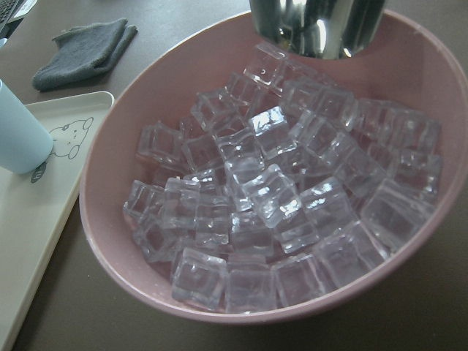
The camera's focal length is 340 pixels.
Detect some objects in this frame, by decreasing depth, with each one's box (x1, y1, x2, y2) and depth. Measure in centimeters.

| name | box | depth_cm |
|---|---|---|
| gray cloth | [32, 18, 137, 91] | 47.4 |
| light blue cup | [0, 80, 53, 174] | 35.1 |
| white tray | [0, 91, 114, 350] | 34.0 |
| clear ice cube | [244, 42, 287, 87] | 25.6 |
| clear ice cube | [137, 121, 182, 166] | 23.2 |
| clear ice cube | [249, 106, 296, 159] | 21.3 |
| clear ice cube | [161, 178, 200, 230] | 20.0 |
| clear ice cube | [195, 194, 232, 249] | 20.0 |
| clear ice cube | [230, 211, 273, 257] | 19.4 |
| clear ice cube | [242, 164, 301, 228] | 18.8 |
| pink bowl | [80, 11, 468, 324] | 18.7 |
| clear ice cube | [273, 209, 321, 254] | 18.1 |
| clear ice cube | [300, 177, 358, 238] | 17.7 |
| clear ice cube | [172, 248, 227, 311] | 16.9 |
| clear ice cube | [225, 265, 277, 314] | 16.1 |
| clear ice cube | [271, 254, 331, 307] | 15.4 |
| clear ice cube | [313, 222, 389, 287] | 14.6 |
| clear ice cube | [360, 179, 434, 252] | 14.2 |

